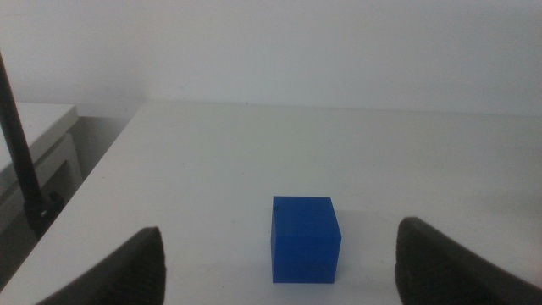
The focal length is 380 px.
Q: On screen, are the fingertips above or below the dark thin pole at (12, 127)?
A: below
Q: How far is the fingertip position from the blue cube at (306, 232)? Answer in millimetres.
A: 174
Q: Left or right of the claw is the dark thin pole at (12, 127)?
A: left
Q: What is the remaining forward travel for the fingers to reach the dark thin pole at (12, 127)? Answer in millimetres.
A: 302
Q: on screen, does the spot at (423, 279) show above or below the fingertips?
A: below
